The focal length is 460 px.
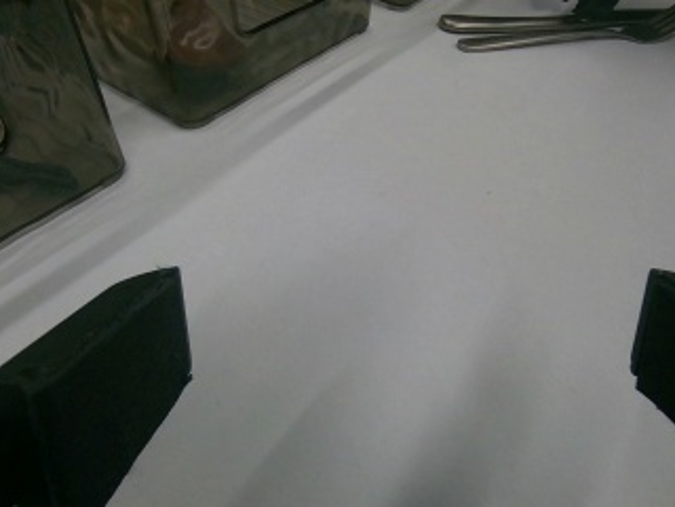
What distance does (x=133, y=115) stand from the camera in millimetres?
222

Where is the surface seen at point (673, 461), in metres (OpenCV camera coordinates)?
(0.099, 0.061, 0.127)

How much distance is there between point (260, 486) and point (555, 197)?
0.165 metres

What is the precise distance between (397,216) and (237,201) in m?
0.065

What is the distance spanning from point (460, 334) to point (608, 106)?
0.184 meters

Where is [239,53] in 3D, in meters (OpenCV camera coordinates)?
(-0.044, -0.091, 0.212)

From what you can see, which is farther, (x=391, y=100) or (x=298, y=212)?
(x=391, y=100)

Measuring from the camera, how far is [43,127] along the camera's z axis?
159 millimetres

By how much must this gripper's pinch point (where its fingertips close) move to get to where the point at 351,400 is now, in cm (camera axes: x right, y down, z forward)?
(-1.3, 3.6, 2.5)

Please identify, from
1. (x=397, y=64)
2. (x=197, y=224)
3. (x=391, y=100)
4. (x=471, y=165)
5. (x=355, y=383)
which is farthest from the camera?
(x=397, y=64)

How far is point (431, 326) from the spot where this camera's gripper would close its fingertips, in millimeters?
47

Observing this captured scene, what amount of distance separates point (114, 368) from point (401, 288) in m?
0.109

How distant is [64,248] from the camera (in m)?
0.170

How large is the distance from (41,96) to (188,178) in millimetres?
57

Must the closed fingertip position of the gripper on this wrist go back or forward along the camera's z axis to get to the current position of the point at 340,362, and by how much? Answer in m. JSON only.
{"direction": "forward", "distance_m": 0.032}

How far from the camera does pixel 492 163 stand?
0.693 feet

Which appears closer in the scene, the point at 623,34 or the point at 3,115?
the point at 3,115

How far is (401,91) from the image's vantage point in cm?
24.7

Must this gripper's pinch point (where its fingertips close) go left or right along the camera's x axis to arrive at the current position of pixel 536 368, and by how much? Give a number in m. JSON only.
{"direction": "right", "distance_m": 0.048}

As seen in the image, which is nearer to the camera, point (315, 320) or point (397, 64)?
point (315, 320)

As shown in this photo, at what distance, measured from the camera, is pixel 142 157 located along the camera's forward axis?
203 millimetres

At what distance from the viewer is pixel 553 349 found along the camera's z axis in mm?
150

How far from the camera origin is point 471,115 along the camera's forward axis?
0.235m

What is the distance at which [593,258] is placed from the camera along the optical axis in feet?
0.579

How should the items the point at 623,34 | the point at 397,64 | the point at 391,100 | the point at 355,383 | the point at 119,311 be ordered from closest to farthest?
the point at 119,311, the point at 355,383, the point at 391,100, the point at 397,64, the point at 623,34

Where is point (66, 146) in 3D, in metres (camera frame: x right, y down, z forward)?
(-0.096, -0.038, 0.169)

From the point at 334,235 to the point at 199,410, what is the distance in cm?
7.9
